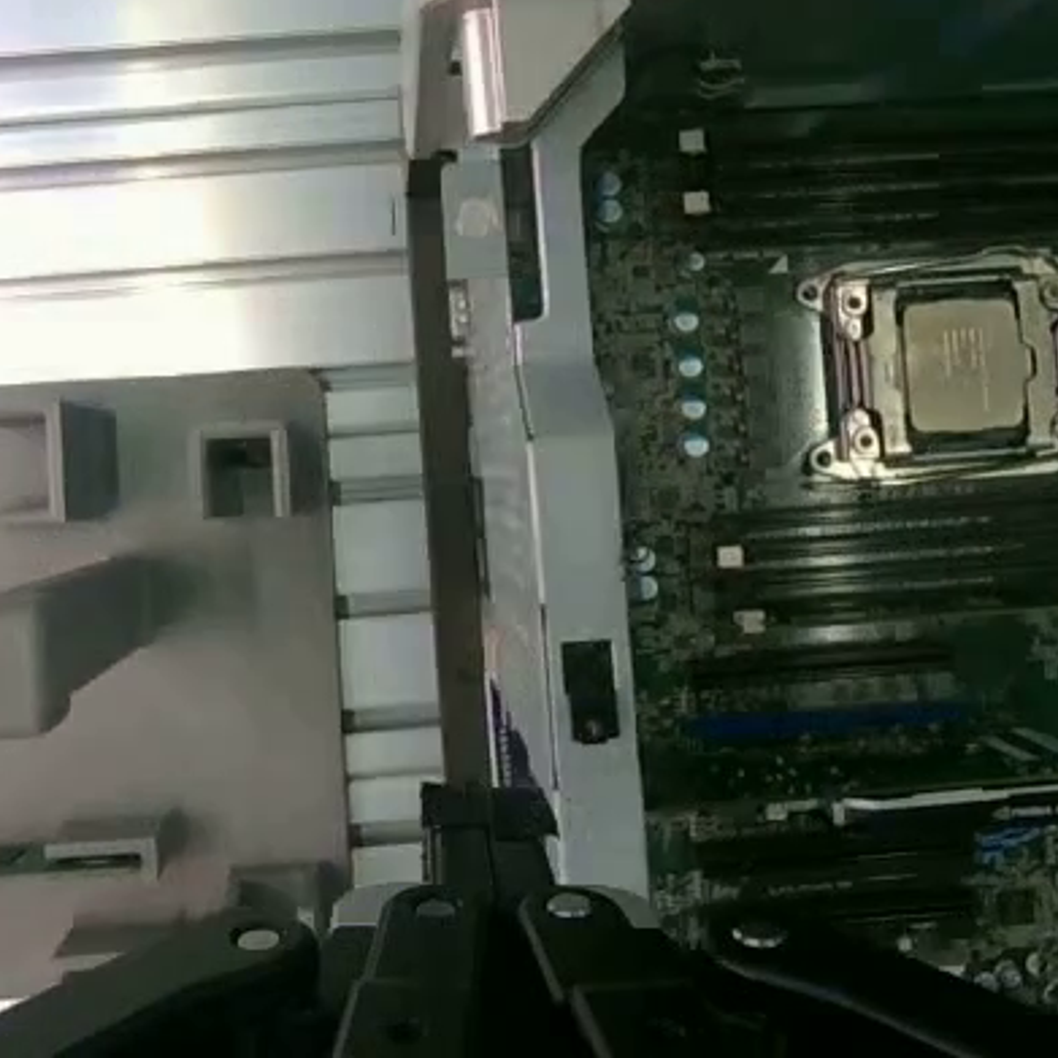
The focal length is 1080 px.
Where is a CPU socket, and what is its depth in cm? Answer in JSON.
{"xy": [951, 353], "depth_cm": 35.5}
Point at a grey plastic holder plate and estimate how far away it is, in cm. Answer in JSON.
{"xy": [207, 734], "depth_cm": 36.2}
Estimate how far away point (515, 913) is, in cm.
12.1
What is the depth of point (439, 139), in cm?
30.8
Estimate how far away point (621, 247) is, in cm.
36.1
